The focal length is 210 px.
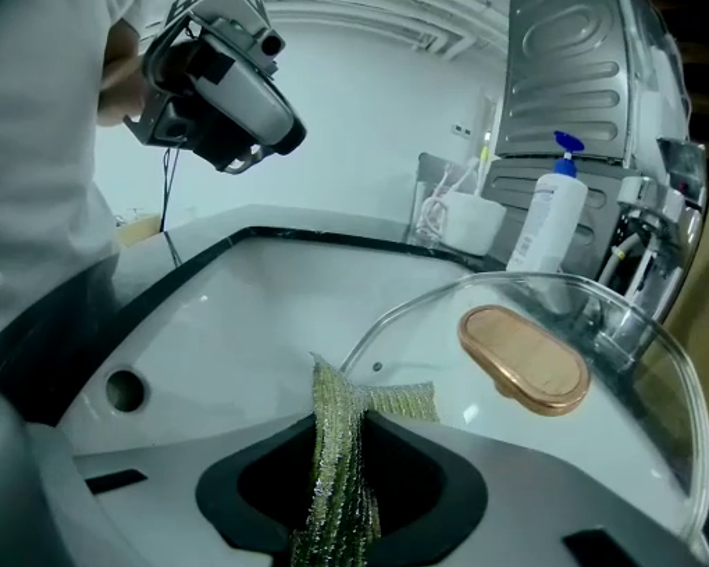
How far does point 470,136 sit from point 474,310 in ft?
8.47

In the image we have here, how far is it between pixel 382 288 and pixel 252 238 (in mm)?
181

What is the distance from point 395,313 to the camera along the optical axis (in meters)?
0.25

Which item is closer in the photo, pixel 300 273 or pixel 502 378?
pixel 502 378

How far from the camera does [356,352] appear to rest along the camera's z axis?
22.1cm

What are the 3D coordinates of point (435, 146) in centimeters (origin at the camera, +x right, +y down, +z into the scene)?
(78.9, -135.6, 182.4)

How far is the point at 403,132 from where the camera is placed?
5.716 feet

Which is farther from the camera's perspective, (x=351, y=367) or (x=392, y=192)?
(x=392, y=192)

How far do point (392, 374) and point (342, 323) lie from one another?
8.8 centimetres

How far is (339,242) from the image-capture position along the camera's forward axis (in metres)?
0.28

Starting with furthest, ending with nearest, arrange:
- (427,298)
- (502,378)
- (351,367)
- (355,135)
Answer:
(355,135)
(427,298)
(351,367)
(502,378)

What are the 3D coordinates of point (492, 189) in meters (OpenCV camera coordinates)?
(0.499, -0.351, 0.661)

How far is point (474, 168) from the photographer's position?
35.5 centimetres

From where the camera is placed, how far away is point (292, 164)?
1.71 m

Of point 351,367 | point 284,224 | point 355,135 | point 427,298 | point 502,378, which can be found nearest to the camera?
point 502,378

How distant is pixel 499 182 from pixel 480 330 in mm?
788

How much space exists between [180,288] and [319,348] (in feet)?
0.47

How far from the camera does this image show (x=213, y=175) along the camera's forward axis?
1598 millimetres

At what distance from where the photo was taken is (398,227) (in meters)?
0.45

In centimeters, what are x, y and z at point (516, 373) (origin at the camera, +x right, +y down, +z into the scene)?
(7.2, 3.8, 7.3)

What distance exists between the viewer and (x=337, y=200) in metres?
1.88

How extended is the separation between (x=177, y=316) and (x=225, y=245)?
101mm
